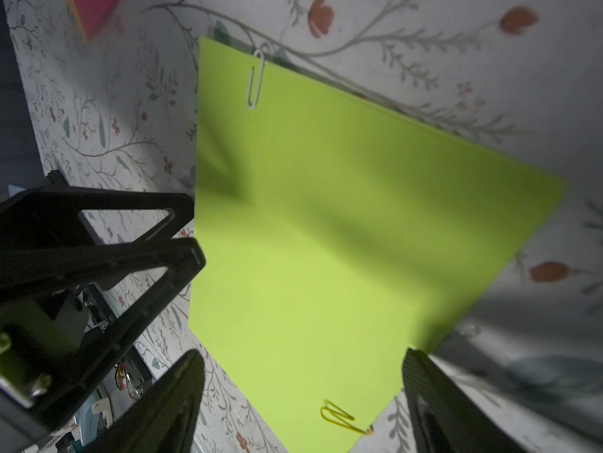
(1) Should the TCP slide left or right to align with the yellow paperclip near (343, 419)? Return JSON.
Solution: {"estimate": "right"}
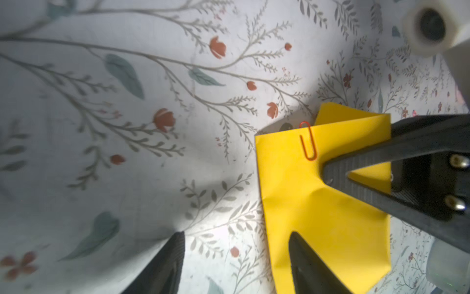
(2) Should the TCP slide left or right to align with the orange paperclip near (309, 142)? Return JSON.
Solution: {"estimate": "right"}
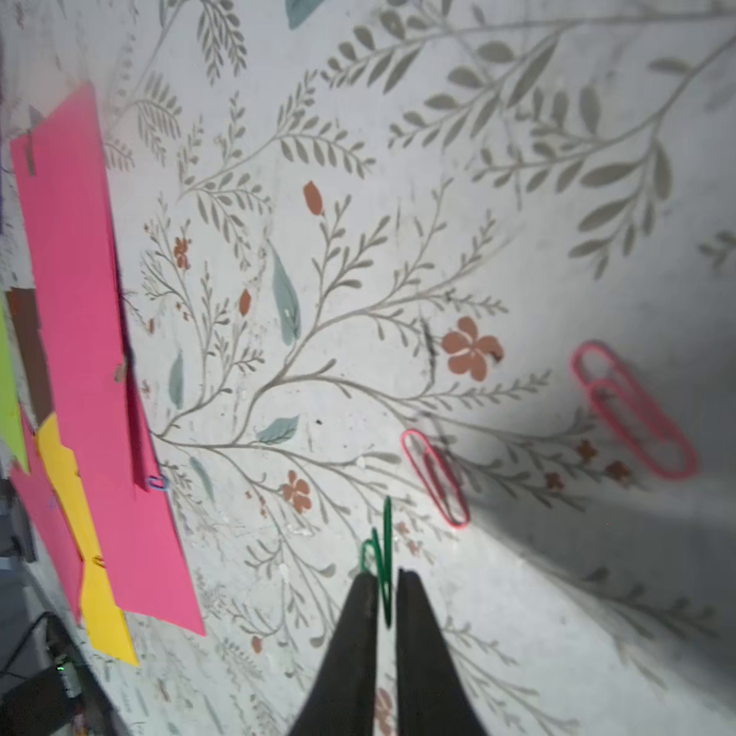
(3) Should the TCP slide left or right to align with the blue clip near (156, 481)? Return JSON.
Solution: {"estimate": "left"}
